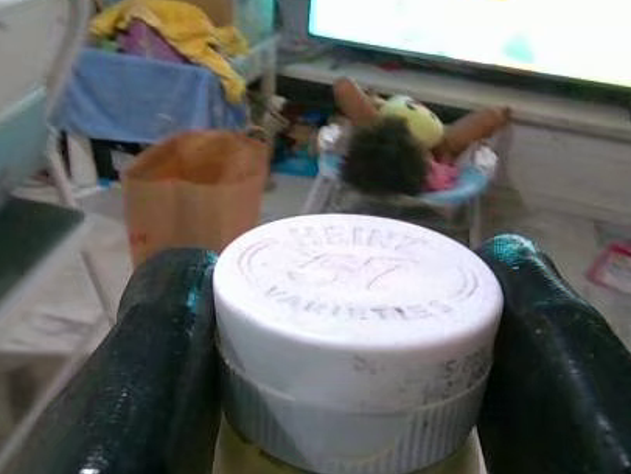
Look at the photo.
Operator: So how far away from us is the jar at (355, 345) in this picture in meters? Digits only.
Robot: 0.066
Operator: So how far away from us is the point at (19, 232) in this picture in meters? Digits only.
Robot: 0.867
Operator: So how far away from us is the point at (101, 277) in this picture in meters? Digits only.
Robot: 1.018
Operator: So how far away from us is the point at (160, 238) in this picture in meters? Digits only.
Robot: 1.276
